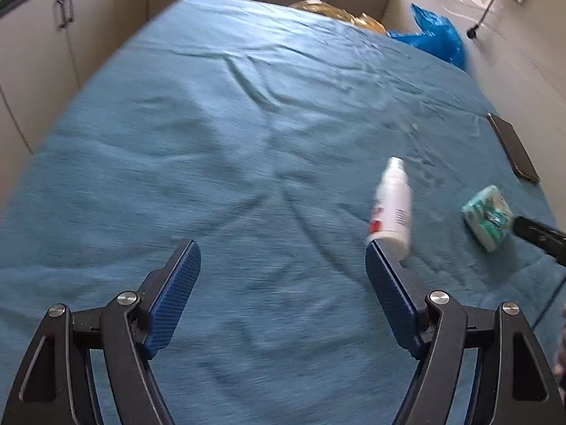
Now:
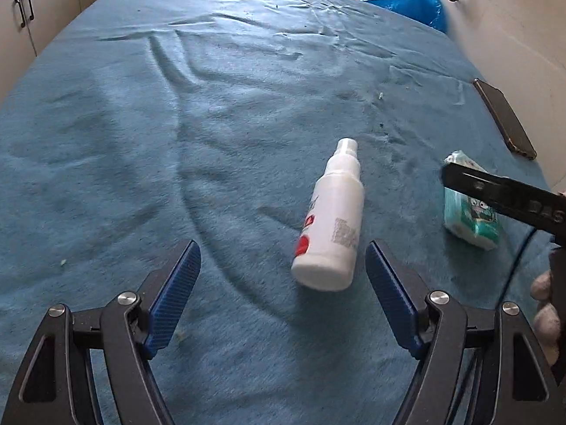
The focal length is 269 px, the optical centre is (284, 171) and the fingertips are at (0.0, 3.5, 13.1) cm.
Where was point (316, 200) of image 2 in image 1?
[382, 198]
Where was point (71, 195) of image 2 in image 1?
[179, 183]
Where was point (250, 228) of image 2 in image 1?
[332, 217]
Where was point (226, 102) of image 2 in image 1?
[302, 123]
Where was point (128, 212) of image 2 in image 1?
[239, 200]
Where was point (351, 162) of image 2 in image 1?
[402, 174]
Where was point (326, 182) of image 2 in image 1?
[386, 186]
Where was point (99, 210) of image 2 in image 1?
[211, 197]
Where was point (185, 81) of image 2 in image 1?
[266, 102]
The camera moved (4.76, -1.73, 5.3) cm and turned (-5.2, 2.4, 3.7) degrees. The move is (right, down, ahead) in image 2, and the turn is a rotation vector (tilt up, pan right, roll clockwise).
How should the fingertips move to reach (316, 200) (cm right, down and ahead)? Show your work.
In image 1: (382, 198)
Lens distortion: too large to triangulate
Estimated depth: about 13.7 cm
Right of the camera = (x - centre x) * depth / focal length = (316 - 284) * 13.7 / 269 = 1.6 cm
Down from the camera = (y - centre y) * depth / focal length = (200 - 171) * 13.7 / 269 = 1.5 cm
Offset = (right, down, depth) - fingertips = (1.6, 1.5, 13.7) - (0.0, 3.5, 13.1) = (1.6, -2.0, 0.6) cm
Between the fingers? maybe
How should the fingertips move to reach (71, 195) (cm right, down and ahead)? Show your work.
In image 1: (179, 183)
Lens distortion: too large to triangulate
Estimated depth: about 12.5 cm
Right of the camera: about -12.9 cm
Down from the camera: about 1.4 cm
Offset = (right, down, depth) - fingertips = (-12.9, 1.4, 12.5) - (0.0, 3.5, 13.1) = (-12.9, -2.1, -0.6) cm
Between the fingers? no
